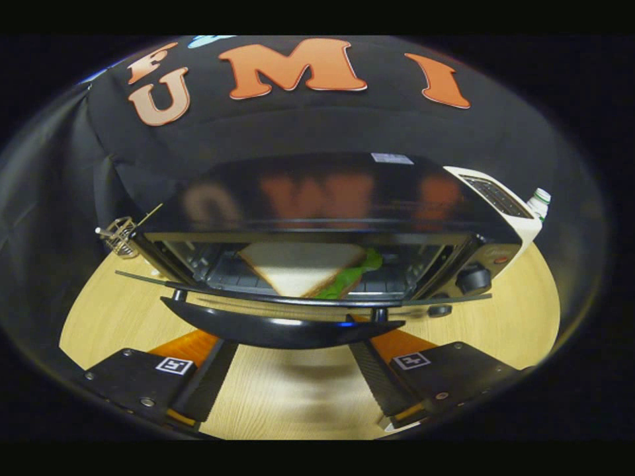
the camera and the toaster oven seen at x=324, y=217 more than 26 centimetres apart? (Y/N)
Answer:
N
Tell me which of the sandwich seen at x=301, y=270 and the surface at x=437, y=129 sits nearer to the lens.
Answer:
The sandwich seen at x=301, y=270 is nearer.
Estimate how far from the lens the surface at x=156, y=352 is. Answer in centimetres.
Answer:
Somewhere near 7.3 centimetres.
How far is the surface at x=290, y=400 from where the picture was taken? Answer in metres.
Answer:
0.193 metres from the camera.
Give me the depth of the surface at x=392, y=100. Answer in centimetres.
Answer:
46.9 centimetres from the camera.
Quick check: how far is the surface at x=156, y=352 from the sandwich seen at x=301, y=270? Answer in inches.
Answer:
Roughly 7.5 inches.
